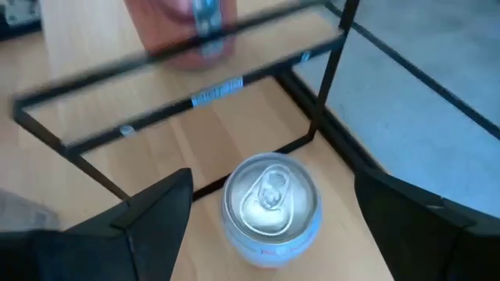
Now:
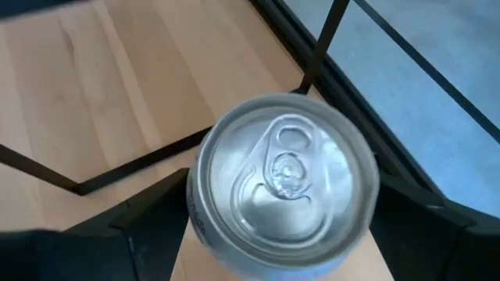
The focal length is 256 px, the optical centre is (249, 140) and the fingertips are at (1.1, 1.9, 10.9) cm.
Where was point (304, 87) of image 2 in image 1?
[310, 133]
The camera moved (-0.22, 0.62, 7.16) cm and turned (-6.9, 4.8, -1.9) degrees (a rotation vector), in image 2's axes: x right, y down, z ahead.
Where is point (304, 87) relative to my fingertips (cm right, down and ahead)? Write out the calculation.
Same point in image 1: (310, 133)
Lens distortion: small
With the camera's turn undone = (310, 133) rotated by (6.9, -4.8, 1.9) degrees = (289, 104)
Disparity in y = 104 − 87 = 17 px
Pixels from centre = 104 − 140 = -36 px
Depth = (focal length × move down − pixels from centre × move ahead) ÷ disparity = (256 × 0.62 − (-36) × 7.16) ÷ 17 = (158.72 − (-257.76)) ÷ 17 = 416.48 ÷ 17 = 24.5 cm
Right of the camera = (x − centre x) × depth ÷ focal length = (304 − 249) × 24.5 ÷ 256 = 5.3 cm
Down from the camera = (y − centre y) × depth ÷ focal length = (87 − 140) × 24.5 ÷ 256 = -5.1 cm
Offset = (right, down, depth) − fingertips = (5.3, -5.1, 24.5) − (1.1, 1.9, 10.9) = (4.2, -7.0, 13.6) cm
Between the fingers? no
